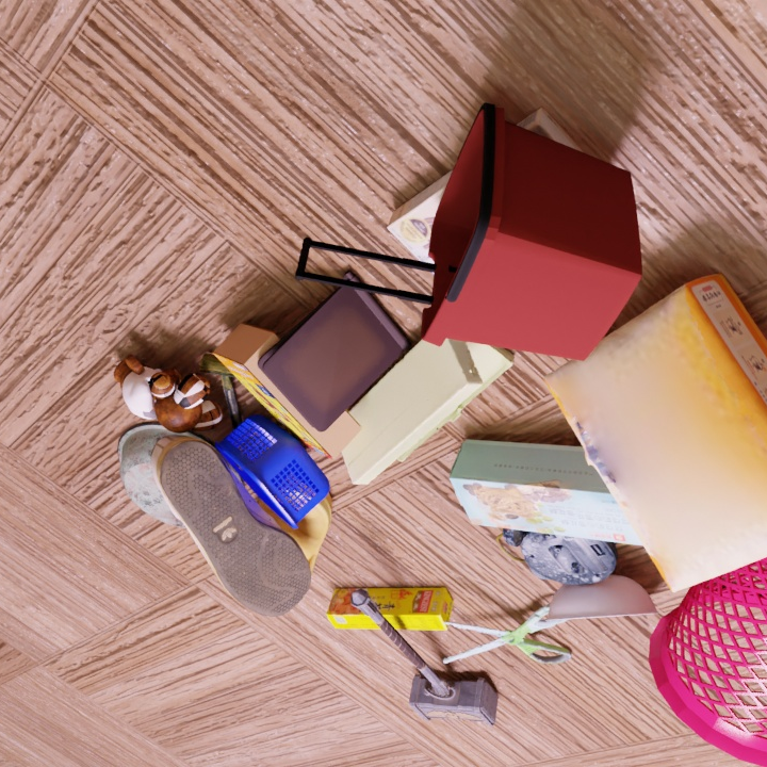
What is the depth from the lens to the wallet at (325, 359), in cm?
85.1
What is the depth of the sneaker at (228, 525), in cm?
102.5
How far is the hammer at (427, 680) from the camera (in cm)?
113.5
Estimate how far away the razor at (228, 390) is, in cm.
98.9
